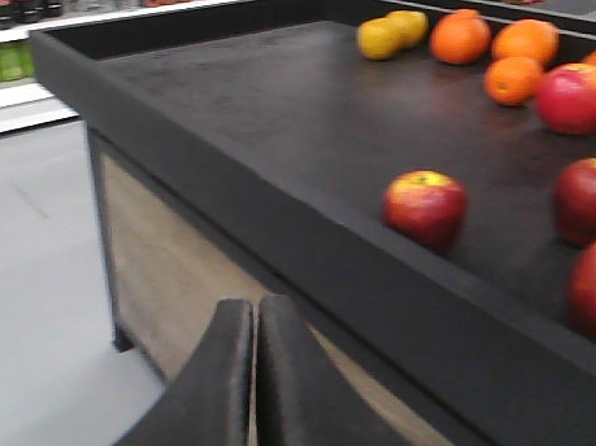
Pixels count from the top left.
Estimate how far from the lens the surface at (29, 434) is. Approximately 131.4 cm
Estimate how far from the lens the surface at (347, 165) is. Approximately 81.7 cm
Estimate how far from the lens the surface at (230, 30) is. Approximately 141.8 cm
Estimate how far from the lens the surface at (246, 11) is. Approximately 142.8 cm
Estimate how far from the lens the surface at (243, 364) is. Approximately 9.2 cm
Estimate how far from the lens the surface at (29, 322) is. Approximately 163.0 cm
